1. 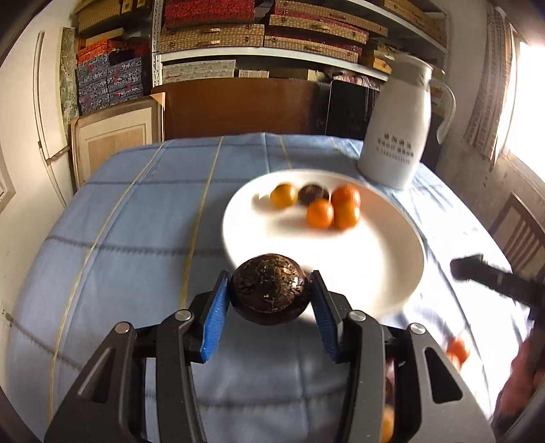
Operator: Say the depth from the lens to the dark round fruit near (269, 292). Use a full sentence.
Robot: The dark round fruit near (269, 292) is at a depth of 9.9 centimetres.
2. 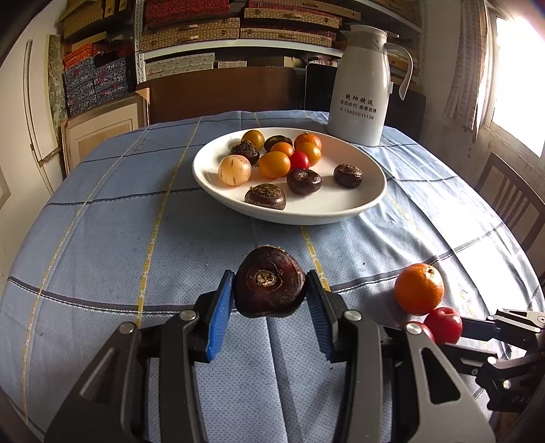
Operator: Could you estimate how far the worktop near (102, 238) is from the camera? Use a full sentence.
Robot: Along the camera's viewing axis, the worktop near (102, 238) is 18.9 centimetres out.
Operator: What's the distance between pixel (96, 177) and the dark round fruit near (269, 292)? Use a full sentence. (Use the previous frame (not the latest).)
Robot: The estimated distance from the dark round fruit near (269, 292) to pixel (96, 177) is 48.1 centimetres.
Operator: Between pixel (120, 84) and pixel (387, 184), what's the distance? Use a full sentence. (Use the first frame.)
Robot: Pixel (387, 184) lies at a distance from pixel (120, 84) of about 138.1 centimetres.
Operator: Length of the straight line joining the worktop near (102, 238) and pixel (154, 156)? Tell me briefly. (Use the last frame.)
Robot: Straight-line distance, the worktop near (102, 238) to pixel (154, 156): 21.3 centimetres.
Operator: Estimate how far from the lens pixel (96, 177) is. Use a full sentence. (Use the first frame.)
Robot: Measured from the camera, pixel (96, 177) is 34.3 centimetres away.
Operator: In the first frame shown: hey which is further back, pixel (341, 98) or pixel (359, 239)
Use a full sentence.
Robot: When pixel (341, 98) and pixel (359, 239) are compared by camera distance, the farther is pixel (341, 98).
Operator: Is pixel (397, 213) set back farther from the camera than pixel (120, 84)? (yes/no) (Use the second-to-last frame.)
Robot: no
